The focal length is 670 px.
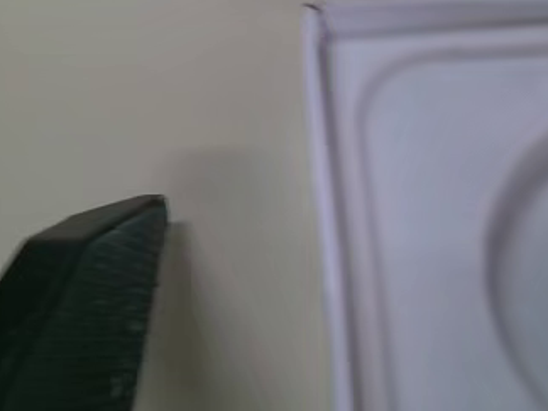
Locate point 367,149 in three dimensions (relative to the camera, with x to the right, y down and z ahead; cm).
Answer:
(1.5, -0.9, 10.2)

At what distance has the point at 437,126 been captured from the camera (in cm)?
10.3

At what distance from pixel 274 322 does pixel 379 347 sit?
0.02 metres

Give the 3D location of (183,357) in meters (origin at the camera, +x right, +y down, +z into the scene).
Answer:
(-0.013, 0.022, 0.101)

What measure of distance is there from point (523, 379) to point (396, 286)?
0.02 metres

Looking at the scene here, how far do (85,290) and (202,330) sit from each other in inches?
1.19

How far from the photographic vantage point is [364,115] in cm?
10.4

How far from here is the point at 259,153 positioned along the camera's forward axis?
112 millimetres

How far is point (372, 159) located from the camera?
0.10 metres

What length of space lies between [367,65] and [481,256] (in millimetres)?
36

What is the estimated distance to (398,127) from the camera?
0.338 ft

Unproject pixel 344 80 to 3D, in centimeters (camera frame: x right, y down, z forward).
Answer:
(1.2, -2.0, 10.8)

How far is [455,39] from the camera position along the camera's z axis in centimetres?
10.6

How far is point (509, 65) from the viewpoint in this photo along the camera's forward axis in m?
0.11

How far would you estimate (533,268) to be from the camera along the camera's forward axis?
9.6 centimetres

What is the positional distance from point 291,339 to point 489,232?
0.03 metres

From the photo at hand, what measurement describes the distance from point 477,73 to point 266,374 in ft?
0.19

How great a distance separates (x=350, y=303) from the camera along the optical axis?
0.10m
